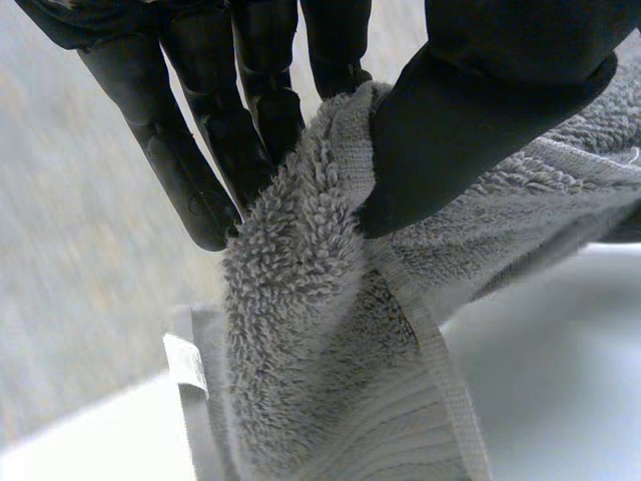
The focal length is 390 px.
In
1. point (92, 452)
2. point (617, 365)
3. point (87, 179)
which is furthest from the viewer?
point (87, 179)

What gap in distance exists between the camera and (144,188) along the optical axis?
0.57 meters

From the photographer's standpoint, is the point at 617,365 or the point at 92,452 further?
the point at 92,452

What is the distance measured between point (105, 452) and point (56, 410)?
17.0cm

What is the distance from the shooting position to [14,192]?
20.15 inches

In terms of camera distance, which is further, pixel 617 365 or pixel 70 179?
pixel 70 179

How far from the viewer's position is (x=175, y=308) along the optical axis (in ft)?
1.95

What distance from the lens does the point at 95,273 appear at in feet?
1.81

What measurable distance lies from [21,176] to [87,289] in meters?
0.17

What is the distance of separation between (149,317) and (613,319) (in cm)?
56.7

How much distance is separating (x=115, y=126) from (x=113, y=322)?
27.9 centimetres

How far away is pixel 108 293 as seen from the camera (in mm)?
560

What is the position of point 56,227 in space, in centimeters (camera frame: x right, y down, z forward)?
(-36.1, -2.2, 53.2)

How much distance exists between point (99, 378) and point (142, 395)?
0.07 meters

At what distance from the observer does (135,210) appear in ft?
1.85

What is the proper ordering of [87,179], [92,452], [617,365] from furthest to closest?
[87,179]
[92,452]
[617,365]

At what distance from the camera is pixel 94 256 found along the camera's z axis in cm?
55.0

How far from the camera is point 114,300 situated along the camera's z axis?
1.850 feet

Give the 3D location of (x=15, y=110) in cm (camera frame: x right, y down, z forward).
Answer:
(-39.6, -17.3, 50.5)

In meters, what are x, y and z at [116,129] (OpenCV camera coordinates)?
(-0.287, -0.160, 0.548)

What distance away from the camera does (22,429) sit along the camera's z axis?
0.53 m

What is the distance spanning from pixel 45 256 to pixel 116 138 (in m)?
0.19
